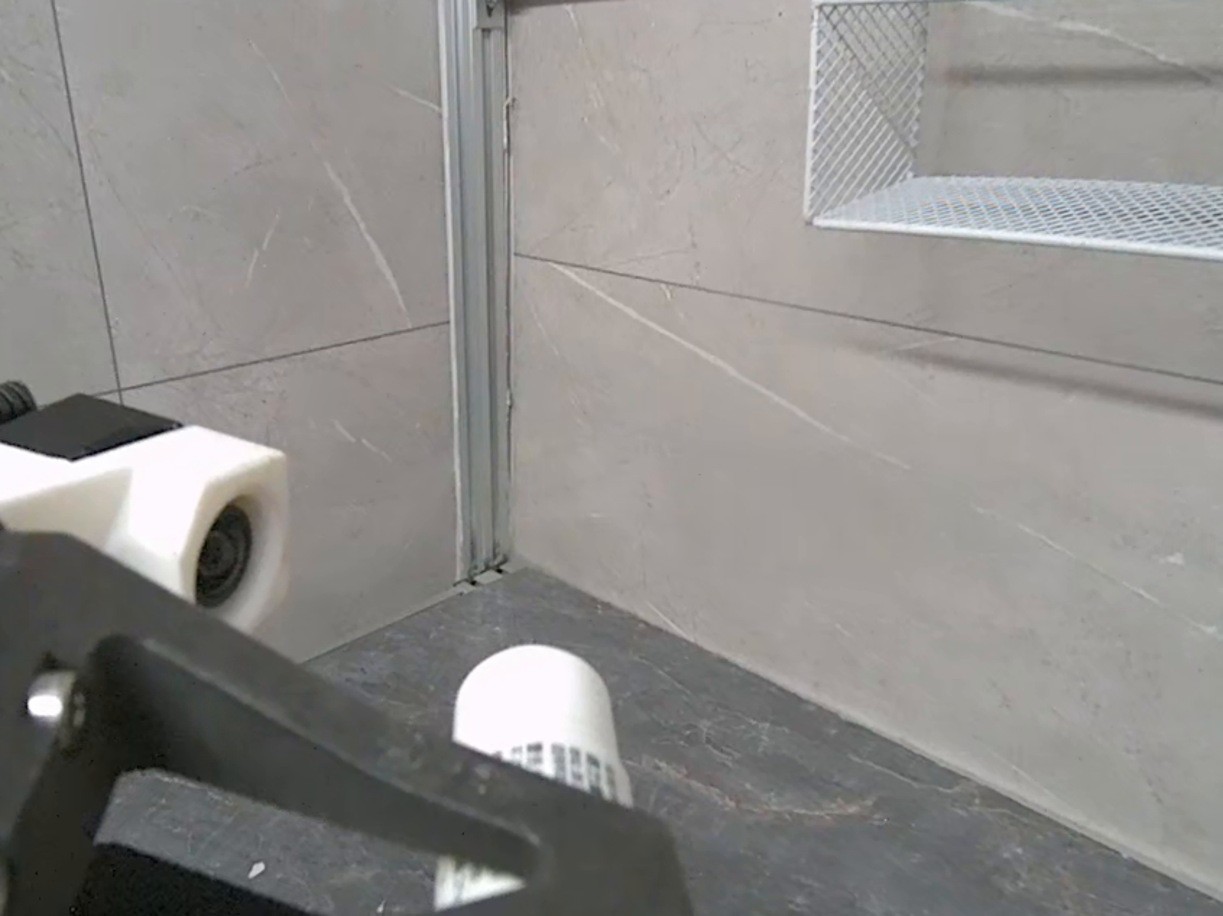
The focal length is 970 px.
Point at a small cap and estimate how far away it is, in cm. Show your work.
Pixel: (531, 700)
Endpoints: (457, 695), (610, 706)
Apparent size = sqrt((610 - 457)**2 + (706 - 695)**2) = 153 px
Real size ~ 2.1 cm
Depth = focal length * real size / apparent size = 970 * 2.1 / 153 = 13.3 cm
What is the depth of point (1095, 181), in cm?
46.2
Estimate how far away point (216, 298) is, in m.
0.640
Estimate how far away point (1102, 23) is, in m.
0.447
